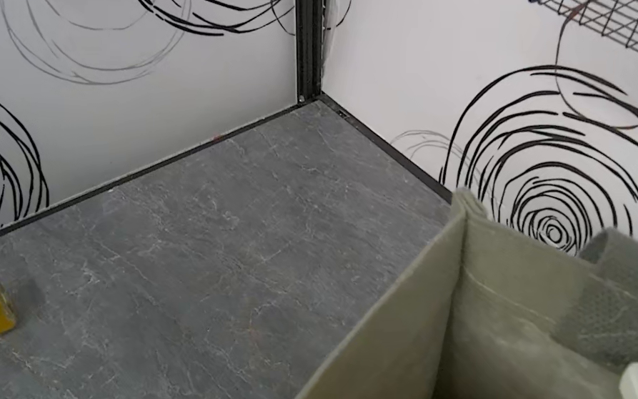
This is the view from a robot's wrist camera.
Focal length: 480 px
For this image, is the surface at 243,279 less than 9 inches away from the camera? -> No.
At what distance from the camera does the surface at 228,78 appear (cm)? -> Its depth is about 70.7 centimetres.
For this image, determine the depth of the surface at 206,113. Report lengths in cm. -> Depth: 71.5 centimetres.
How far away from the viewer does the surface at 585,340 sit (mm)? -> Maybe 153 millimetres.
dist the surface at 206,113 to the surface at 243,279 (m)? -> Looks like 0.296 metres.
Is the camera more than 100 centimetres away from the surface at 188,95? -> No.
